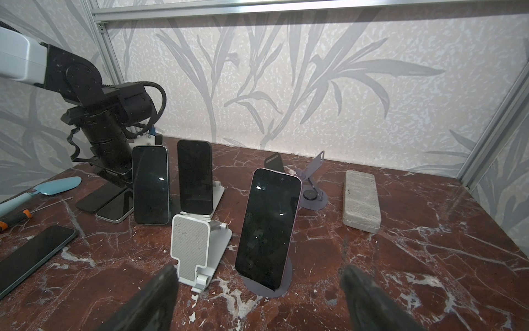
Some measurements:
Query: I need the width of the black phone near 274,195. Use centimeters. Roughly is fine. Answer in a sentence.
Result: The breadth of the black phone near 274,195 is about 7 centimeters.
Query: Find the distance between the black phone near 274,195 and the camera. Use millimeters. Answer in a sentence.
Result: The z-distance from the camera to the black phone near 274,195 is 254 millimeters.
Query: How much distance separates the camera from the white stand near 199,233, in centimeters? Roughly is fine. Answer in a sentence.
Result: From the lens, the white stand near 199,233 is about 28 centimeters away.
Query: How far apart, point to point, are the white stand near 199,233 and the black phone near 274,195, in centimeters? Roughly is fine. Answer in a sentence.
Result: A string stretched from the white stand near 199,233 to the black phone near 274,195 would measure 12 centimeters.
